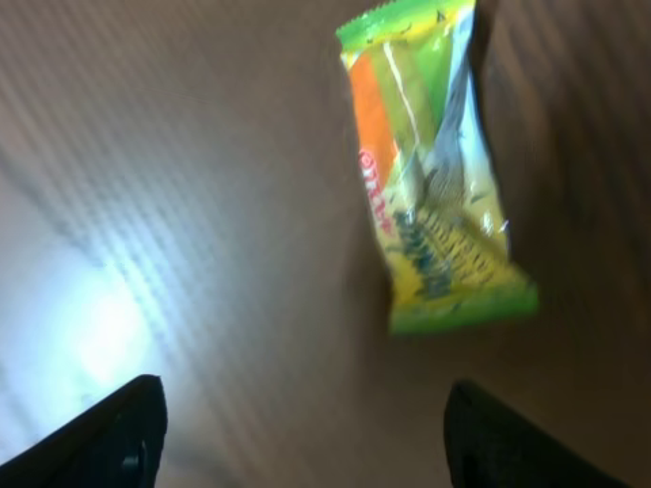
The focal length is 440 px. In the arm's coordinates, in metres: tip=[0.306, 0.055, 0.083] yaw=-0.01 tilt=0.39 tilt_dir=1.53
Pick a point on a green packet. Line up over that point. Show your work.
Green packet: pixel (434, 176)
Where the gripper would land: (297, 308)
Gap right in the picture ≈ 0.050 m
Gap up in the picture ≈ 0.056 m
Picture right, in the arm's axes = (cos(yaw), sin(yaw)) = (cos(-0.01), sin(-0.01)) = (1.000, -0.010)
Picture up, in the arm's axes = (-sin(yaw), cos(yaw)) = (0.010, 1.000)
Move = gap right × picture right + gap up × picture up = 0.050 × (1.000, -0.010) + 0.056 × (0.010, 1.000) = (0.051, 0.056) m
Goal = tip + move = (0.306, 0.055) + (0.051, 0.056) = (0.357, 0.111) m
Distance to move = √(0.051² + 0.056²) = 0.076 m
Lined up before the move (within 0.02 m)? 0.076 ≥ 0.02, so no
